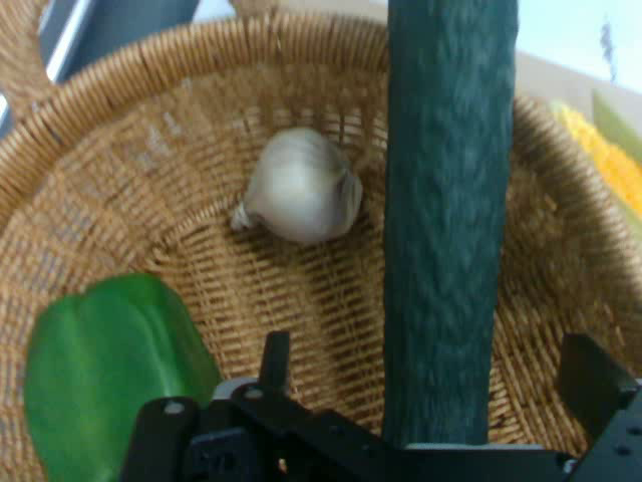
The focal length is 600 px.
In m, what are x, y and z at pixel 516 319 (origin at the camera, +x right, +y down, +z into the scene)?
(0.079, 0.032, 0.249)

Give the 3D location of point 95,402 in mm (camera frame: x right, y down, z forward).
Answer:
(-79, 56, 213)

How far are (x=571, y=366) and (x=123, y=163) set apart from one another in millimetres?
201

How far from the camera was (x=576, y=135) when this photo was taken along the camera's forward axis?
0.241 m

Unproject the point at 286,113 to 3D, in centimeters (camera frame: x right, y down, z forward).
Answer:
(-1.6, -5.6, 27.0)

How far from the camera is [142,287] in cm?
23.2

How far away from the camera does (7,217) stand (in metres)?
0.255

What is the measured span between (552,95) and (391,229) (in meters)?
0.137

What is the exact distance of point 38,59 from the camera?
0.738 feet

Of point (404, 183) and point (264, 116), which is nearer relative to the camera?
point (404, 183)

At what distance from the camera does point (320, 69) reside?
24.7cm

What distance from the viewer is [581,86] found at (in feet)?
0.928

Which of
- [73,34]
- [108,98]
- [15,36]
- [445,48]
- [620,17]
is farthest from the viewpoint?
[73,34]

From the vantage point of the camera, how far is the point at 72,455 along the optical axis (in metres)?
0.210

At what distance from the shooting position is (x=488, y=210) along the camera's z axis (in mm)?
184

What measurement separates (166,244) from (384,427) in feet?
0.466

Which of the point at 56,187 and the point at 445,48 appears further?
the point at 56,187

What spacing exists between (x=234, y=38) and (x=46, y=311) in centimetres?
12.8

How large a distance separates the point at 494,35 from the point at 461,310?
0.081 m

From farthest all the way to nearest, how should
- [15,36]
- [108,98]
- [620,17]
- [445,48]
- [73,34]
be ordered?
[73,34] → [620,17] → [108,98] → [15,36] → [445,48]

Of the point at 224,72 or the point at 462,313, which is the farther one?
the point at 224,72

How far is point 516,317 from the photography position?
0.815ft

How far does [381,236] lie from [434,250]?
8.9 cm
